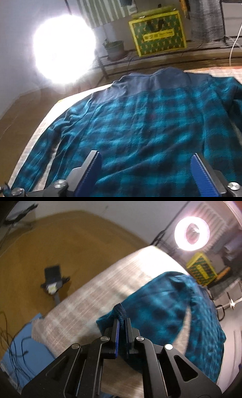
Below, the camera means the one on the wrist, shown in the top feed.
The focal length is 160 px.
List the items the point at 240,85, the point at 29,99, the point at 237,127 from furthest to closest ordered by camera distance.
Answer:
the point at 29,99
the point at 240,85
the point at 237,127

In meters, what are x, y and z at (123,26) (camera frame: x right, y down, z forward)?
(0.007, -0.538, 1.116)

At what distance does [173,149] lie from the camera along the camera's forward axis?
1.046 ft

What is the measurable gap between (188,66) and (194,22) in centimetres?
50.6

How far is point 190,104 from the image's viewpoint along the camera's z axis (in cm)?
41.3

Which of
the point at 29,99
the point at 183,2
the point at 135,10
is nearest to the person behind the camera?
the point at 183,2

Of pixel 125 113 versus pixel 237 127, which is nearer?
pixel 237 127

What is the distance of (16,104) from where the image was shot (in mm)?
2199

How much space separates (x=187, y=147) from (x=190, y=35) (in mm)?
896

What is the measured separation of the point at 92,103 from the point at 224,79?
1.578 feet

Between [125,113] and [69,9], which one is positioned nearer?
[125,113]

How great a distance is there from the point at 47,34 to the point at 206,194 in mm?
853

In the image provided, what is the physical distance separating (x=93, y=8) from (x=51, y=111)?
77.8cm

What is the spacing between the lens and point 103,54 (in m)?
1.314

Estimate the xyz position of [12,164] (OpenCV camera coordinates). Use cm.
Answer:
(-100.1, 54.3, 108.8)

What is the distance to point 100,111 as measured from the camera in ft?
1.814

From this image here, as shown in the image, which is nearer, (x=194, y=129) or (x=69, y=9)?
(x=194, y=129)

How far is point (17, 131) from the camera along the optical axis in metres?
1.494

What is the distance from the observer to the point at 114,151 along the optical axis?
38.2 centimetres

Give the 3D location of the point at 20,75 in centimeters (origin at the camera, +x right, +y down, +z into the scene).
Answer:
(-165.9, -39.9, 222.1)

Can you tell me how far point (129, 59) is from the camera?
3.836 ft

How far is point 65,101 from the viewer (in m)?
0.788

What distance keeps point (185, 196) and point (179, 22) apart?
3.185 feet
